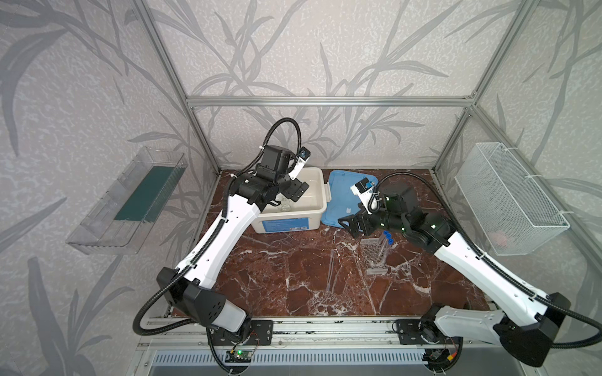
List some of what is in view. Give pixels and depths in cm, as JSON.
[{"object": "clear plastic test tube rack", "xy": [376, 261], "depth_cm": 89.4}, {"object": "aluminium frame rail", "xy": [191, 101], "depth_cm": 95.5}]
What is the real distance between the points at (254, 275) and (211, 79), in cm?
78.5
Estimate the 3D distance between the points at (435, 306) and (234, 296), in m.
0.66
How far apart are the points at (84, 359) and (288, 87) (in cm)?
102.4
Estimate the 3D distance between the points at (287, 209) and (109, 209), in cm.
59.5
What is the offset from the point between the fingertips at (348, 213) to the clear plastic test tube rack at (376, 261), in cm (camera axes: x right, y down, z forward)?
13.3, 20.5, 18.1
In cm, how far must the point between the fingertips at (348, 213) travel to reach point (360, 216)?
10.7
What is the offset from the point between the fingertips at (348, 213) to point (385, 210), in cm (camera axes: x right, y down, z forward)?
8.1, -1.9, -11.5
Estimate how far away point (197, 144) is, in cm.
110.3
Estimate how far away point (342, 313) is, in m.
0.80
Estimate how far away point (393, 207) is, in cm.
53.7
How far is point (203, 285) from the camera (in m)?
0.41
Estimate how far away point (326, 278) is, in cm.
87.1
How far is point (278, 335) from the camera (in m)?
0.76
